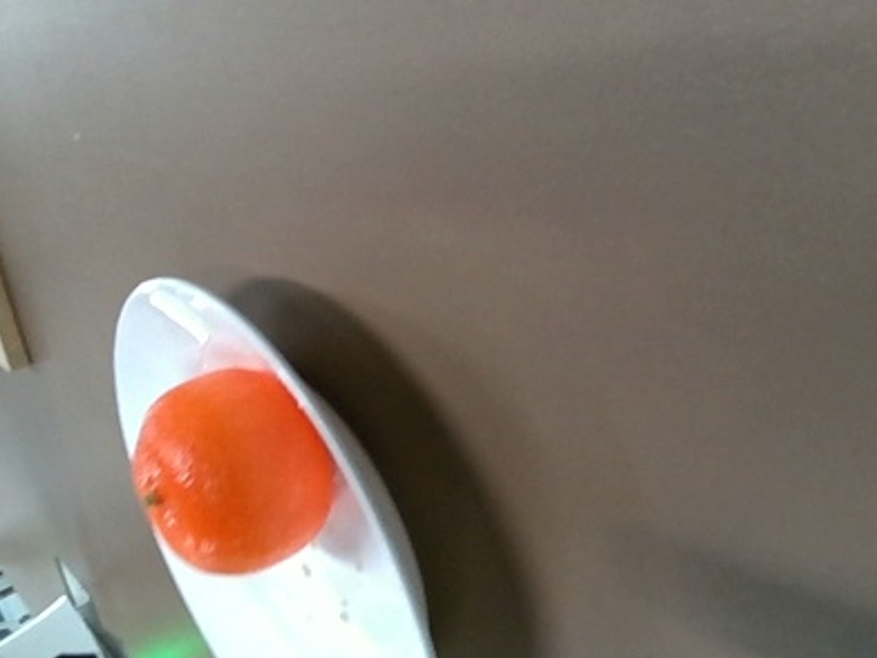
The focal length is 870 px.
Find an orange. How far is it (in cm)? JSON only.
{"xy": [233, 471], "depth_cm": 28.0}
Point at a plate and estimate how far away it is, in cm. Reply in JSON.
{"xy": [318, 638], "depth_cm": 37.5}
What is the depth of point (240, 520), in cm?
28.3
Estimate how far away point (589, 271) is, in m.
0.192
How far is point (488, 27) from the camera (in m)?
0.190
